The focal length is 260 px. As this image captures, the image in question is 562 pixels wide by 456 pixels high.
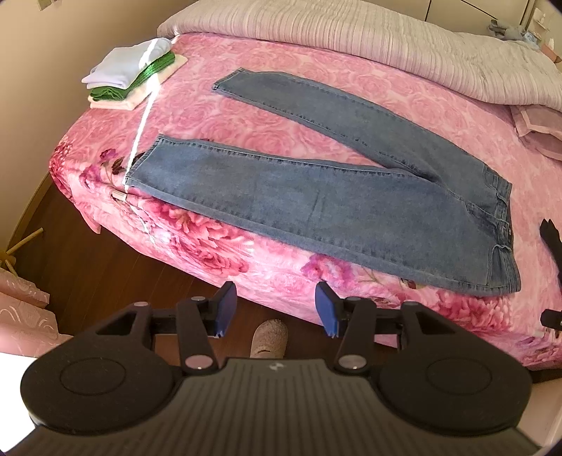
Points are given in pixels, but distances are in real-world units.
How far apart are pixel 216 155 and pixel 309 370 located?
551mm

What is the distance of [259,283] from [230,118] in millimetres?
421

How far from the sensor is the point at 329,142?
0.594 meters

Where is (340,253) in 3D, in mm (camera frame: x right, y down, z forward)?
(110, 48, 455)

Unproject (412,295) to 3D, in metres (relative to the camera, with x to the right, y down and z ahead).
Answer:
(0.255, 0.132, 0.440)

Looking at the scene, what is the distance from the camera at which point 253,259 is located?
498mm

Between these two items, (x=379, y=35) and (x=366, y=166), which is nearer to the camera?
(x=366, y=166)

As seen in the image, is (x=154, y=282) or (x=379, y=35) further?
(x=154, y=282)

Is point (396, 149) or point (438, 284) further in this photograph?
point (396, 149)

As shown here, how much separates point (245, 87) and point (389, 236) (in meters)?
0.569

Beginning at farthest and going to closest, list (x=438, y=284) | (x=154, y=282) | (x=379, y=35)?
(x=154, y=282)
(x=379, y=35)
(x=438, y=284)

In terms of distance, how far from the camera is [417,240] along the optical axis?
46.3 cm

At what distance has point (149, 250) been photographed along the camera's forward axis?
26.38 inches

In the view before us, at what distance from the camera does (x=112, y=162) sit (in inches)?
21.71

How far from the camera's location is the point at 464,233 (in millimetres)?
468

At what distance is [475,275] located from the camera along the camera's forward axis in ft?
1.379

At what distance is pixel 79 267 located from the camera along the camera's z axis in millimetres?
1072

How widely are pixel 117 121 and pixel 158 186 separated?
339 mm

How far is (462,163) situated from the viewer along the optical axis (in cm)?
57.0

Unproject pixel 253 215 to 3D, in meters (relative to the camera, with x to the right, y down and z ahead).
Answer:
(-0.050, -0.022, 0.491)

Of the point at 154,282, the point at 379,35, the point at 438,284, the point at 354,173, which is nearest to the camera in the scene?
the point at 438,284

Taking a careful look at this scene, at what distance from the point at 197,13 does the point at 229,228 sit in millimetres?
1009

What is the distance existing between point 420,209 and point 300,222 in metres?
0.261
